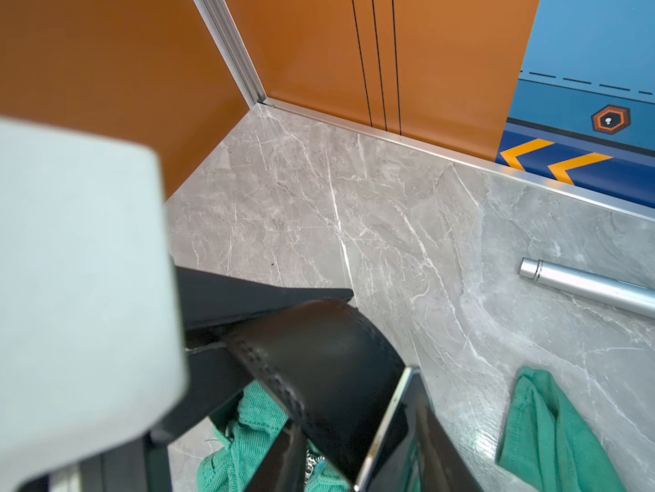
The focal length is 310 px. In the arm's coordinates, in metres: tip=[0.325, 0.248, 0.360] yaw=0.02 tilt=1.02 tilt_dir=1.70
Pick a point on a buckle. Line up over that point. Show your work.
Buckle: at (387, 432)
Where the gripper would land: (364, 422)
Error right in the image ≈ 0.007 m
Error up in the image ≈ -0.003 m
Image right, in the arm's axes = (cos(yaw), sin(yaw)) = (cos(0.02), sin(0.02)) = (1.000, 0.020)
Image up, in the arm's axes = (-sin(yaw), cos(yaw)) = (-0.020, 1.000)
Move = error right · image right + error up · image up = 0.007 · (1.000, 0.020) + (-0.003) · (-0.020, 1.000) = (0.007, -0.003) m
Target = tip + move = (0.325, 0.248) + (0.007, -0.003) = (0.332, 0.245) m
Distance to move = √(0.007² + (-0.003)²) = 0.008 m
Lined up to begin with (within 0.02 m)? 0.008 < 0.02, so yes
